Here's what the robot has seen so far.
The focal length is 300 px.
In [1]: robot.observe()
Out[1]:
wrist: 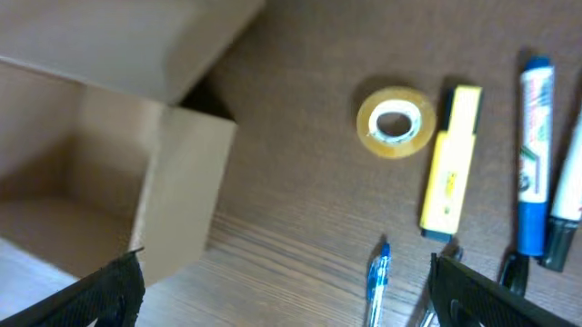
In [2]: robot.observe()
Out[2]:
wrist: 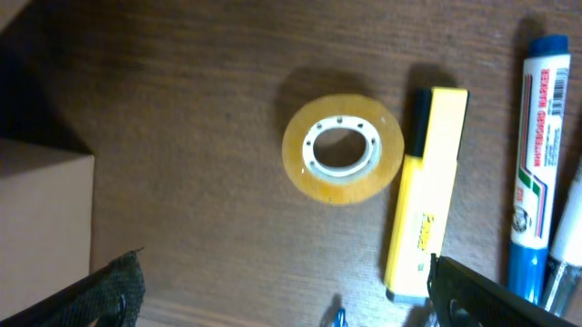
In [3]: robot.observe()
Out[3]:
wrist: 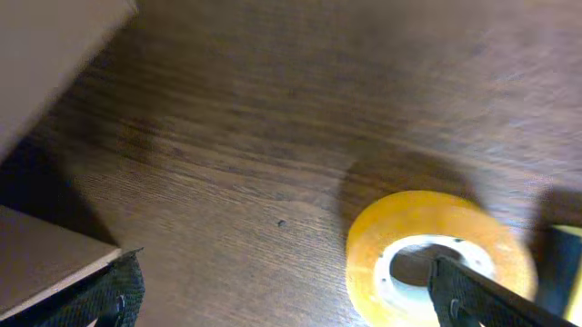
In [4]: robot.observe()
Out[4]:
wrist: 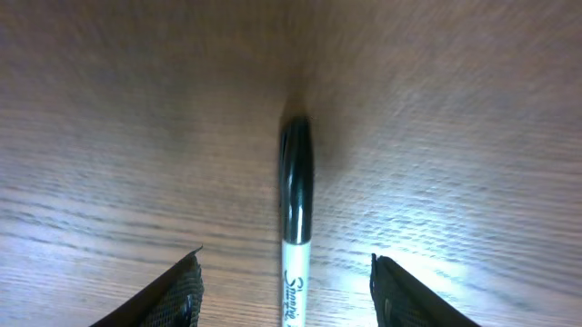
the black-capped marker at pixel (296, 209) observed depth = 115 mm.
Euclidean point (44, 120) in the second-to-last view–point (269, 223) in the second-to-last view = 119 mm.
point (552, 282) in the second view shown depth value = 155 mm.
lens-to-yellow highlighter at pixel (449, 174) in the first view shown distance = 220 mm.
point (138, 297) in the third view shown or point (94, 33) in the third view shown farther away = Point (94, 33) in the third view shown.
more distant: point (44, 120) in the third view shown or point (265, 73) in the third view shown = Point (44, 120) in the third view shown.
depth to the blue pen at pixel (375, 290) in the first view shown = 245 mm.
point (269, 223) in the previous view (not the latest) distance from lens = 126 mm.
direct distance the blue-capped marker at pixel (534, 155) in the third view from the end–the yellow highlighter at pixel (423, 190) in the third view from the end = 55 mm.
